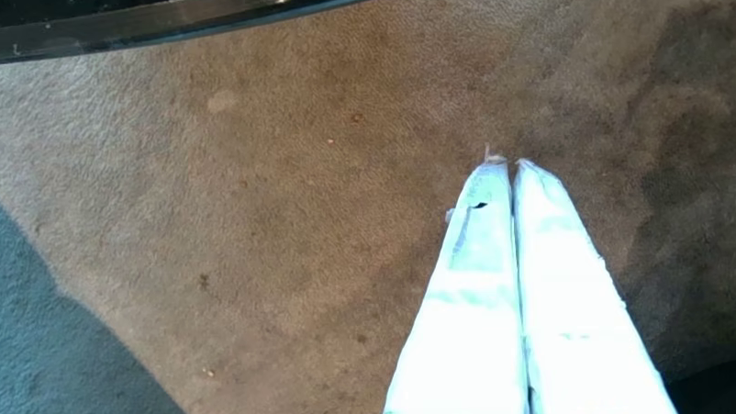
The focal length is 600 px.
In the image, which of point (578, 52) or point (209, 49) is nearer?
point (578, 52)

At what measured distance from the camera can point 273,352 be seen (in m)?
0.612

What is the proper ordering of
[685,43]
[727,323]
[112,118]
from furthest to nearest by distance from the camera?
[112,118] > [727,323] > [685,43]

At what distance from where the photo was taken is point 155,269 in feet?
2.015

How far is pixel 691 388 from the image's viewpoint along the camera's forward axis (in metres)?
0.507

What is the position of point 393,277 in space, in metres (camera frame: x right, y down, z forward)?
(0.025, 0.068, 0.574)

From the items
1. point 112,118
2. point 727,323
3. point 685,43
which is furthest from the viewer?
point 112,118

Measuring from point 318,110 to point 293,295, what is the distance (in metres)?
0.181

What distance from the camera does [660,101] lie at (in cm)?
49.8

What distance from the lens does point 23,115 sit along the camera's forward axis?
0.604 m

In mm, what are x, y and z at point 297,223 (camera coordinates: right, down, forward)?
(-65, 16, 579)

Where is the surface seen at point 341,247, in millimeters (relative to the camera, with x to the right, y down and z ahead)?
(-24, 39, 577)

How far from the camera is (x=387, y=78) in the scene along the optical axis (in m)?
0.537

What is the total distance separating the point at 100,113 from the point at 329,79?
0.219m

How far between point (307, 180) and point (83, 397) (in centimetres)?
33.7

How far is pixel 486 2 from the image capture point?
20.03 inches

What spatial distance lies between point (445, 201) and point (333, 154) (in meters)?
0.112

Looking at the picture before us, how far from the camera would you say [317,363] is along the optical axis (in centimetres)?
60.6

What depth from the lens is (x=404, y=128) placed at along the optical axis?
0.543m

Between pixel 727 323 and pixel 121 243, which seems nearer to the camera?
pixel 727 323

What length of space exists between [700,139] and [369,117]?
301mm

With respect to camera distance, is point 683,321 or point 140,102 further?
point 140,102

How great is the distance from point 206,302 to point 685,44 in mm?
510
